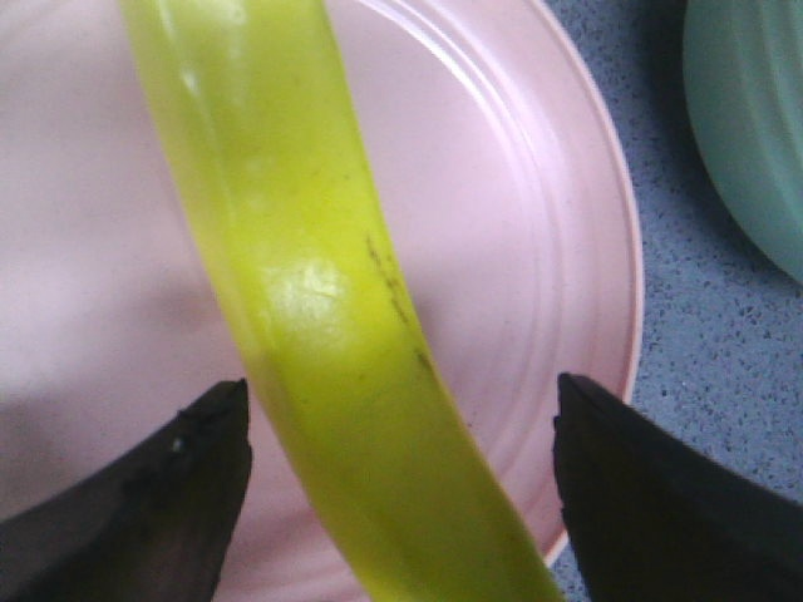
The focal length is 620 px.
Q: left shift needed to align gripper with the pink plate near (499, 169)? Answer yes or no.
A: no
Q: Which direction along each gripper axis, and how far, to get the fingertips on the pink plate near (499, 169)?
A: Move the gripper 1.2 in to the right, 1.5 in up and 3.3 in forward.
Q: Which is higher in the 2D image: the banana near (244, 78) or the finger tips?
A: In the 2D image, the banana near (244, 78) appears higher than the finger tips.
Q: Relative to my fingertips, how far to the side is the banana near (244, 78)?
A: Just about 1.1 in to the left.
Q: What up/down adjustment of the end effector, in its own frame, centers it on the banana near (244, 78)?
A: Nudge it 2.6 in up.
